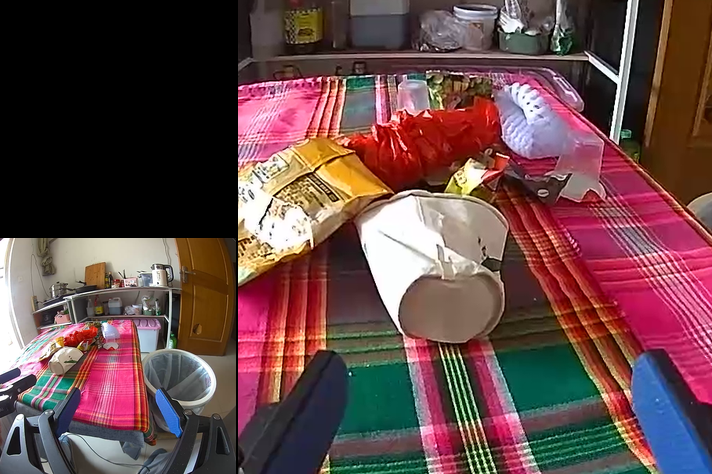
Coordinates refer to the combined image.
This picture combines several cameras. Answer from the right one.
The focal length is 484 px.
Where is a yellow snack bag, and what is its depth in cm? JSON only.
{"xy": [280, 212], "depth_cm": 25.6}
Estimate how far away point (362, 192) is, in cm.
26.1
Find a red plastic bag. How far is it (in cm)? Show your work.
Location: (429, 142)
Edge pixels: (413, 114), (441, 172)
Size in pixels = √((441 - 413)² + (172 - 114)²) = 64 px
Real size ≈ 4.4 cm
Depth = focal length · real size / size in pixels = 484 · 4.4 / 64 = 33.3 cm
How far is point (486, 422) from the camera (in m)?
0.18
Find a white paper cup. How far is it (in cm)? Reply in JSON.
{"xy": [437, 259], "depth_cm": 20.8}
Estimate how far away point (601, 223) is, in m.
0.31
